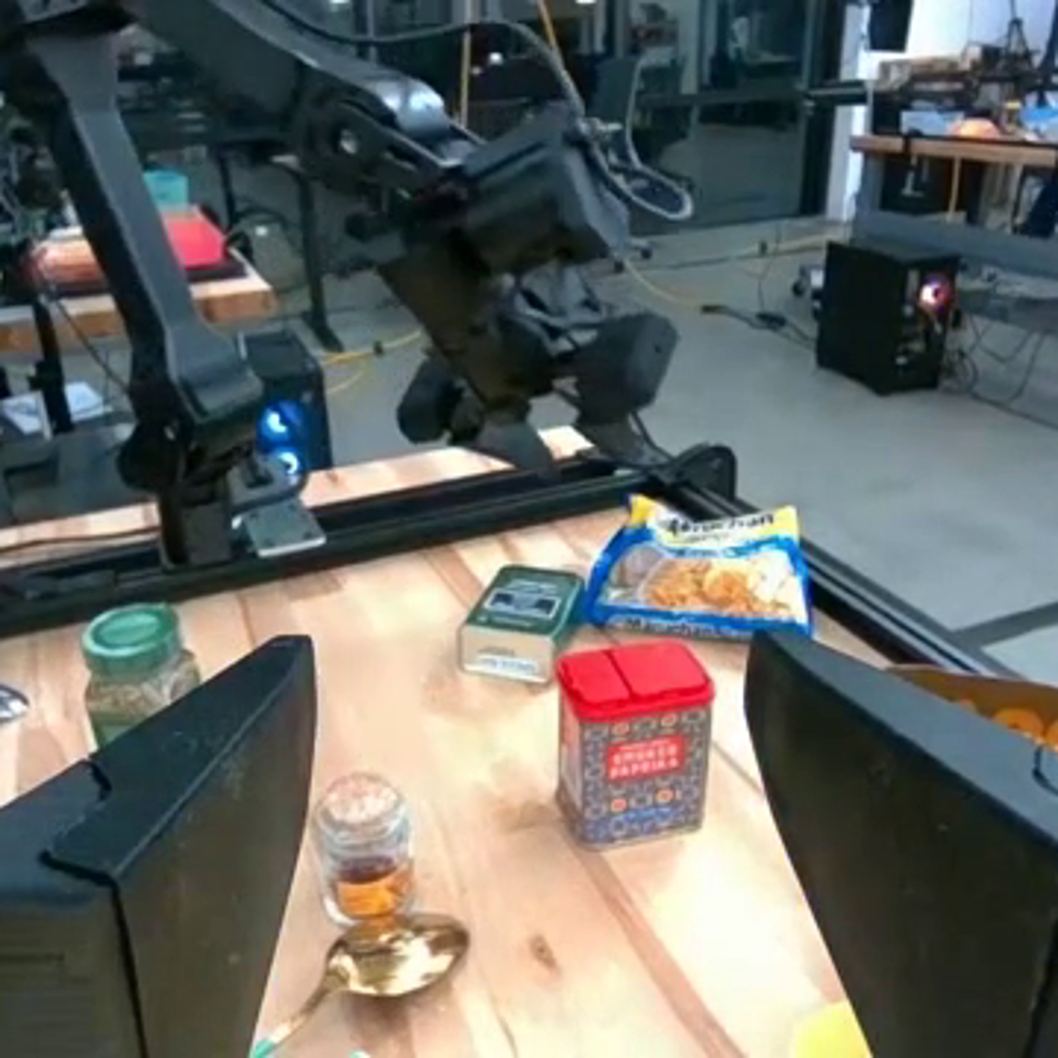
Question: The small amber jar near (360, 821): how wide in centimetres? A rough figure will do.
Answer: approximately 4 cm

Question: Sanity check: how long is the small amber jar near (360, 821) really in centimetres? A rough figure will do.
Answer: approximately 6 cm

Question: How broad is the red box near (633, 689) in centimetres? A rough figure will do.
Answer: approximately 7 cm

